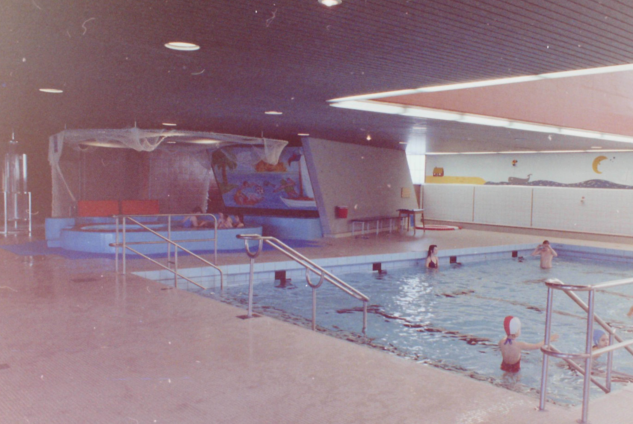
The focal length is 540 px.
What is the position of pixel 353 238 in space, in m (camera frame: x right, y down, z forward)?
(1.03, 0.74, 15.04)

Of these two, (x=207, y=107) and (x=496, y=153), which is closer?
(x=207, y=107)

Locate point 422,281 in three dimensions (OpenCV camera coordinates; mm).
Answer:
(2134, 1408, 10810)

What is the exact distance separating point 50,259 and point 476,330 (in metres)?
7.40

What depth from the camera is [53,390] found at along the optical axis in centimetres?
349

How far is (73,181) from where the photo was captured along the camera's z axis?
17.3m

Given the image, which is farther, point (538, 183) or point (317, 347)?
point (538, 183)

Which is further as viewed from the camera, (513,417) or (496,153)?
(496,153)

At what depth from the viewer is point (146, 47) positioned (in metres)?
5.01

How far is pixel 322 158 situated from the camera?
49.6 feet

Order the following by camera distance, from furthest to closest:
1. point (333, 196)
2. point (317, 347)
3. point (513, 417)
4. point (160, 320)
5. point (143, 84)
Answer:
1. point (333, 196)
2. point (143, 84)
3. point (160, 320)
4. point (317, 347)
5. point (513, 417)

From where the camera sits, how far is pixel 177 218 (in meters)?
15.3

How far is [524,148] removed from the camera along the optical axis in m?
17.6

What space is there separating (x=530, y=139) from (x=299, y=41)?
1080 centimetres

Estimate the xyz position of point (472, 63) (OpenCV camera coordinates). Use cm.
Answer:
(158, -151, 547)

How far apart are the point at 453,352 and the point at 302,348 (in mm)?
2905

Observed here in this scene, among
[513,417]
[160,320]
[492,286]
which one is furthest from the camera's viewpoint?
[492,286]

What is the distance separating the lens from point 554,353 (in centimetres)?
287

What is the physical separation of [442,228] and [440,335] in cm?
1197

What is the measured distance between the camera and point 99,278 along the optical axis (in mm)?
7746

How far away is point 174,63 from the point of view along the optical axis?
223 inches

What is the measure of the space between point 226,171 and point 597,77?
10524mm

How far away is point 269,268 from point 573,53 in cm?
649
